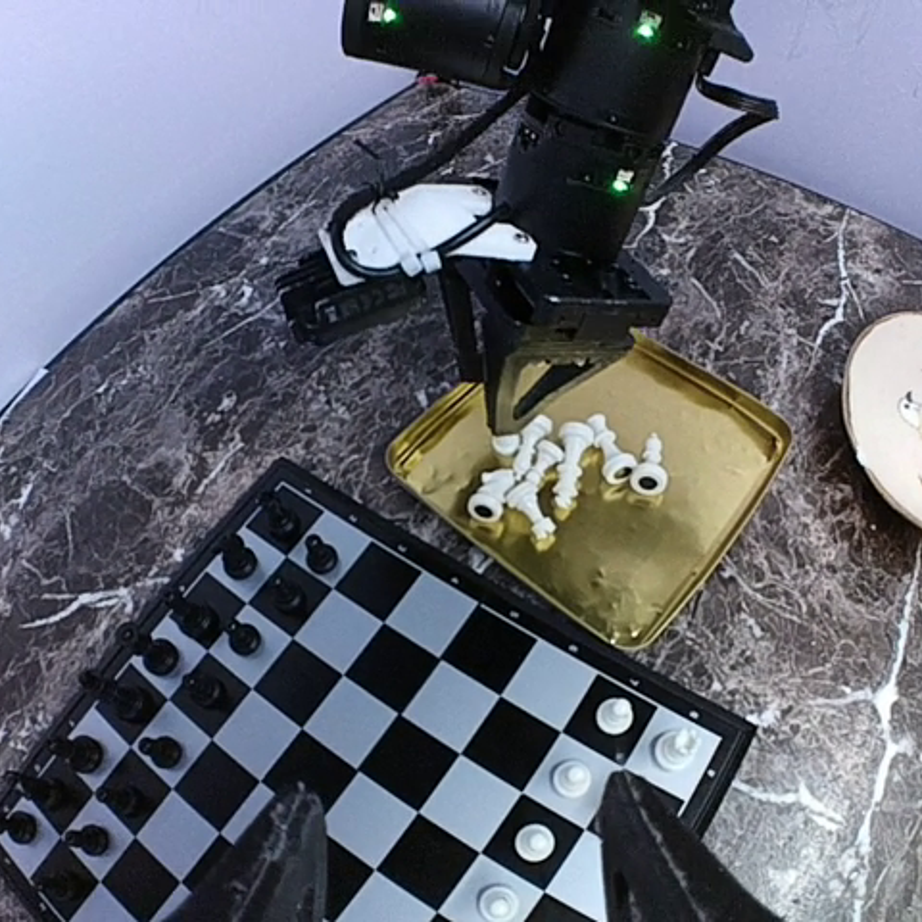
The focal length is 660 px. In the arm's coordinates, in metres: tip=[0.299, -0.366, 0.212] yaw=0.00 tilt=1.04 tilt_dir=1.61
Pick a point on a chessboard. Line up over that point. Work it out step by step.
Chessboard: at (321, 652)
Going straight down, the gripper lands at: (490, 849)
Error right in the picture ≈ -0.076 m
Error up in the picture ≈ 0.091 m
Picture right, in the arm's axes = (cos(yaw), sin(yaw)) = (cos(0.00), sin(0.00)) = (1.000, 0.000)
Picture up, in the arm's axes = (-sin(yaw), cos(yaw)) = (0.000, 1.000)
Move = error right × picture right + error up × picture up = -0.076 × (1.000, 0.000) + 0.091 × (0.000, 1.000) = (-0.076, 0.091) m
New position = tip + move = (0.299, -0.366) + (-0.076, 0.091) = (0.223, -0.275) m
Length of the move = √((-0.076)² + 0.091²) = 0.119 m
Already lined up (within 0.02 m)? 0.119 ≥ 0.02, so no
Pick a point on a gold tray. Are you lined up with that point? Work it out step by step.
Gold tray: at (629, 558)
Going straight down, the gripper lands at: (490, 849)
Error right in the picture ≈ 0.075 m
Error up in the picture ≈ 0.139 m
Picture right, in the arm's axes = (cos(yaw), sin(yaw)) = (cos(0.00), sin(0.00)) = (1.000, 0.000)
Picture up, in the arm's axes = (-sin(yaw), cos(yaw)) = (0.000, 1.000)
Move = error right × picture right + error up × picture up = 0.075 × (1.000, 0.000) + 0.139 × (0.000, 1.000) = (0.075, 0.139) m
New position = tip + move = (0.299, -0.366) + (0.075, 0.139) = (0.374, -0.227) m
Length of the move = √(0.075² + 0.139²) = 0.158 m
Lined up (within 0.02 m)? 0.158 ≥ 0.02, so no
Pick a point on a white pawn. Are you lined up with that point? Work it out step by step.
White pawn: at (485, 508)
Going straight down, the gripper lands at: (490, 849)
Error right in the picture ≈ 0.002 m
Error up in the picture ≈ 0.171 m
Picture right, in the arm's axes = (cos(yaw), sin(yaw)) = (cos(0.00), sin(0.00)) = (1.000, 0.000)
Picture up, in the arm's axes = (-sin(yaw), cos(yaw)) = (0.000, 1.000)
Move = error right × picture right + error up × picture up = 0.002 × (1.000, 0.000) + 0.171 × (0.000, 1.000) = (0.002, 0.171) m
New position = tip + move = (0.299, -0.366) + (0.002, 0.171) = (0.301, -0.195) m
Length of the move = √(0.002² + 0.171²) = 0.171 m
Lined up (within 0.02 m)? 0.171 ≥ 0.02, so no
